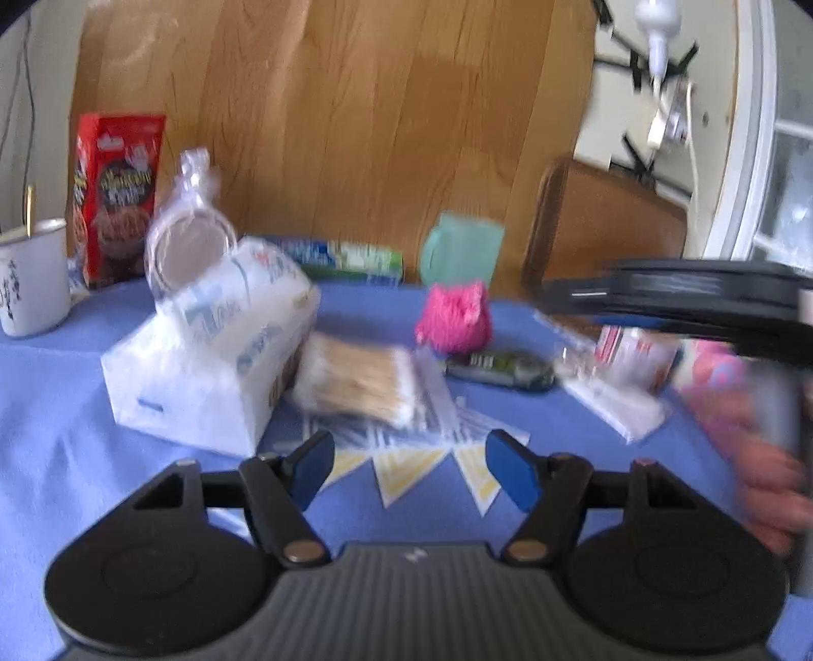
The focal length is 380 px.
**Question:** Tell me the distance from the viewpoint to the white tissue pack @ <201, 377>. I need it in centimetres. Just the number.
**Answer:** 14.6

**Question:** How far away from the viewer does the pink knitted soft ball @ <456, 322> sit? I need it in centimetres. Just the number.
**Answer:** 28.0

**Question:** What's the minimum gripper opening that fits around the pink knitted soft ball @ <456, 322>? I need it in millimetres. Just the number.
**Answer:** 56

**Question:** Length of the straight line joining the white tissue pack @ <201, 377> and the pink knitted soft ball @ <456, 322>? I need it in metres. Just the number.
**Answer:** 0.185

